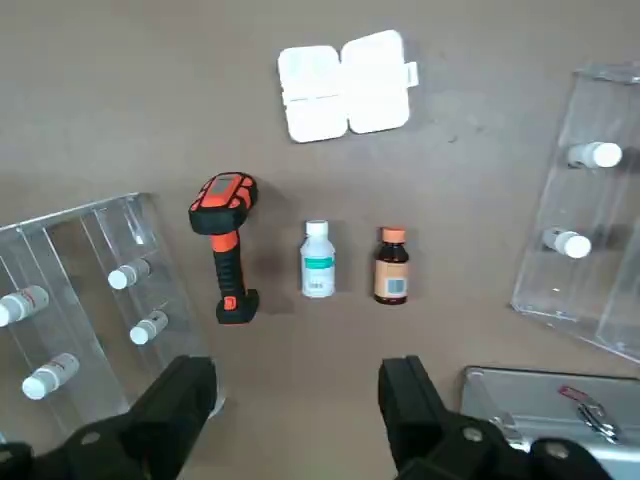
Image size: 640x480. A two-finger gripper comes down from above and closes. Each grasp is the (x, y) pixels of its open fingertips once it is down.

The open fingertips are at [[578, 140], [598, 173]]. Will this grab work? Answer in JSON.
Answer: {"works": true}

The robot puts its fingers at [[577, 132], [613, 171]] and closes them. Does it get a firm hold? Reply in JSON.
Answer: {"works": true}

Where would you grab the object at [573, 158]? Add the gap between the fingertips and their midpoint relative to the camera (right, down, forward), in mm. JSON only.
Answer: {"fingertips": [[587, 176], [595, 133]], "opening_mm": 49, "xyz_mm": [318, -105, 453]}

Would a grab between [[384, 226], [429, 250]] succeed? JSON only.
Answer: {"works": false, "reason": "off_balance"}

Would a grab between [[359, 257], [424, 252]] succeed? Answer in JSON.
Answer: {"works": true}

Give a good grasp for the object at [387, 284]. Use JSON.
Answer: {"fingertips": [[368, 262], [413, 264]]}

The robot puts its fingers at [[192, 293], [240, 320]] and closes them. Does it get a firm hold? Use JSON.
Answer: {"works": false, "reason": "slips"}

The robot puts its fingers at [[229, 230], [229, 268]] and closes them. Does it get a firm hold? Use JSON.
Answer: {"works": false, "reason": "too_narrow"}

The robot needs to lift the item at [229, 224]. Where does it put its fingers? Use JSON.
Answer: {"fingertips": [[210, 251], [248, 247]]}

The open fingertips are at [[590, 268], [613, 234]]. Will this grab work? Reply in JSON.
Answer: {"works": false, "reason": "misses"}

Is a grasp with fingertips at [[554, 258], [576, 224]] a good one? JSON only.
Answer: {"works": true}

